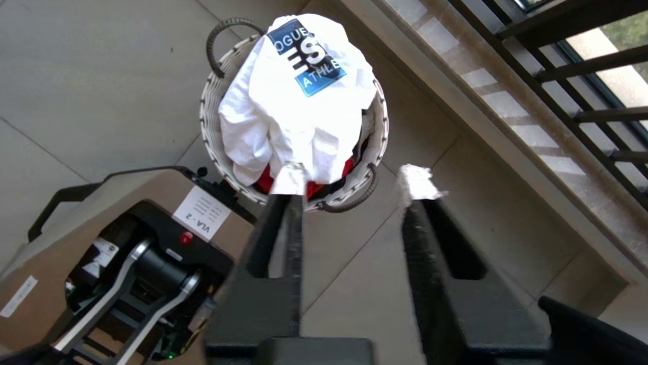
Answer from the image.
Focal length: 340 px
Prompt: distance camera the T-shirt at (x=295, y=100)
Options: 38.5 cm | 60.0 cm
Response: 60.0 cm

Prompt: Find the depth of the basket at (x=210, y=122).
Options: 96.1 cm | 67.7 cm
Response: 67.7 cm

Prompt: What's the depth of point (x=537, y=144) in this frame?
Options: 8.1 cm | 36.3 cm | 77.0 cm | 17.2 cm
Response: 77.0 cm

